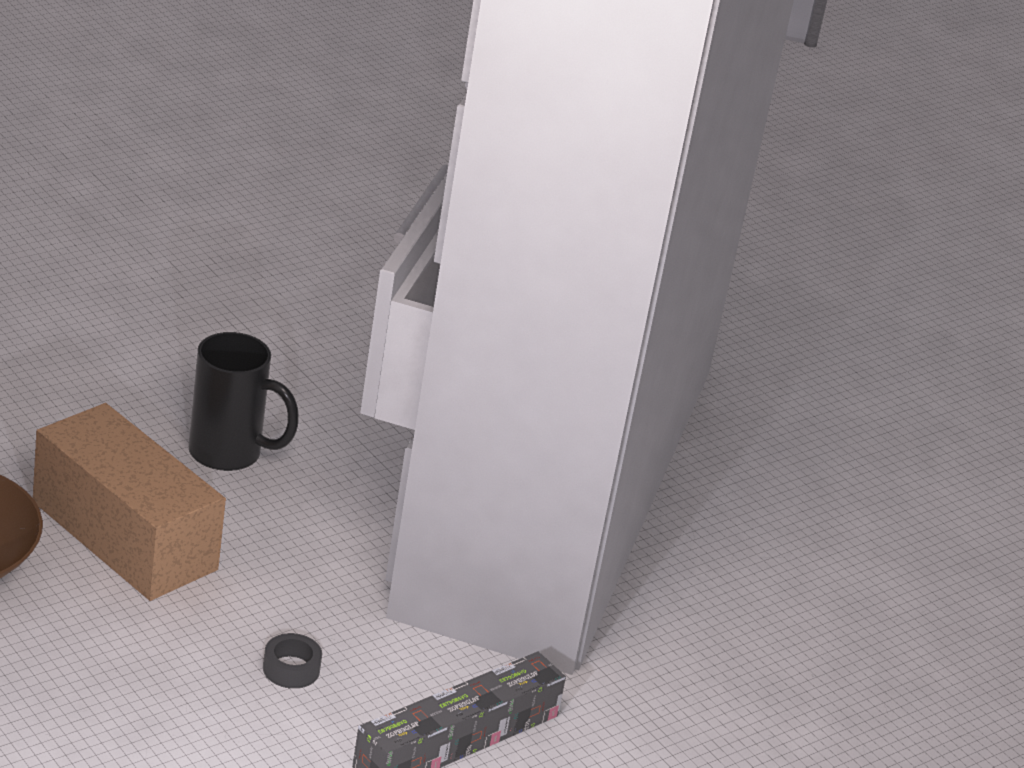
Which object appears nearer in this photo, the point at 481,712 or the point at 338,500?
the point at 481,712

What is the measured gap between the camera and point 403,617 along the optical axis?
222.5cm

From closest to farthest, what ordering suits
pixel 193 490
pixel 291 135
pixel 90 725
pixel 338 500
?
pixel 90 725 < pixel 193 490 < pixel 338 500 < pixel 291 135

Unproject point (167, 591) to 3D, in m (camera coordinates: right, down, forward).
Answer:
(-0.289, 0.174, 2.213)

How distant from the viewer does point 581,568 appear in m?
2.15

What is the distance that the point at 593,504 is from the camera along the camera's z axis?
6.917 ft

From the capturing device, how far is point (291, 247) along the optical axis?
269.5 centimetres

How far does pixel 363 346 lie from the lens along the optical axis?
2.56 m

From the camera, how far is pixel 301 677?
213.5 cm

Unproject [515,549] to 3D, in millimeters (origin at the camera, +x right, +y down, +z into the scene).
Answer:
(3, 135, 2154)

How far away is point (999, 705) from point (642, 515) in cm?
35.7

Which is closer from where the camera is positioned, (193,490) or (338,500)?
(193,490)

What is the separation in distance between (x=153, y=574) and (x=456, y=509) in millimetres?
261

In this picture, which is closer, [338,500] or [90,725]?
[90,725]

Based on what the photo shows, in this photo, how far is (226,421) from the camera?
2337 mm

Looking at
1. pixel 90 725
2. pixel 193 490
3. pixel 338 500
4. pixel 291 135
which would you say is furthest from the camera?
pixel 291 135

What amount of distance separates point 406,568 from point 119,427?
0.931 feet

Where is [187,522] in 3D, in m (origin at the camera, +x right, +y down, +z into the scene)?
(-0.269, 0.115, 2.185)

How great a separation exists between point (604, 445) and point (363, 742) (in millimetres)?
299

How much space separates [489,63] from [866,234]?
3.426 ft

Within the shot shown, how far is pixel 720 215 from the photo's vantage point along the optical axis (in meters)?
2.29

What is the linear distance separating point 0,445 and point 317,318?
379mm

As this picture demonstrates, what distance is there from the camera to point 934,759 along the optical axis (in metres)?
2.18
